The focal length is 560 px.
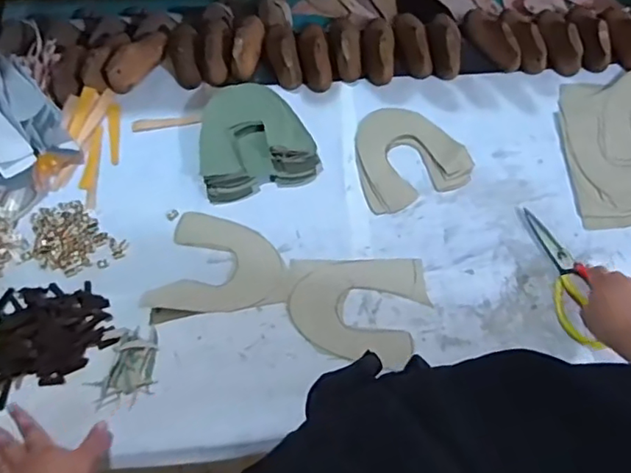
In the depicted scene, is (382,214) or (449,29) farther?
(449,29)

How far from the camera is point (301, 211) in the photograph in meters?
0.840

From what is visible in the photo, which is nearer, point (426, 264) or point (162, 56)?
point (426, 264)

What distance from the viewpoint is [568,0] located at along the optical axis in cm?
120.2

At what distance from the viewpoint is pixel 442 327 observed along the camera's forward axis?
0.748 metres

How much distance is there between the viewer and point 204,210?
0.844 m

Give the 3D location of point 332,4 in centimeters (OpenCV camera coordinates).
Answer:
(3.7, -50.1, 120.7)

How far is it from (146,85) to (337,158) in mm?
354

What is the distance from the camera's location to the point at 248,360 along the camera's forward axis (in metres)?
0.738

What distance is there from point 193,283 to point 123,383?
160 millimetres

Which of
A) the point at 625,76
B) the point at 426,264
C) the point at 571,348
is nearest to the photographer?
the point at 571,348

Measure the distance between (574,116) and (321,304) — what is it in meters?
0.506

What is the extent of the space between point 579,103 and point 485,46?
178 mm

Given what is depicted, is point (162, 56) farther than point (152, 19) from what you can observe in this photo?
No

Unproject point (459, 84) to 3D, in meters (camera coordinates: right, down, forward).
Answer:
(0.241, -0.255, 0.940)

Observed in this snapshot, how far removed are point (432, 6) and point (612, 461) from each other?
108.4cm

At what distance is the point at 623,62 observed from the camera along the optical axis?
924mm

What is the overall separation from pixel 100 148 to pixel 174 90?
157 mm

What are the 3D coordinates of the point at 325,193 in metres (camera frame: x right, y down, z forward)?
(0.015, -0.065, 0.854)

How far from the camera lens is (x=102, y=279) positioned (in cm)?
80.2

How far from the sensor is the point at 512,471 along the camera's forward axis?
29.8 cm

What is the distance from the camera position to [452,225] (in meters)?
0.822

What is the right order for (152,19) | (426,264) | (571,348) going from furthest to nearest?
(152,19) > (426,264) > (571,348)
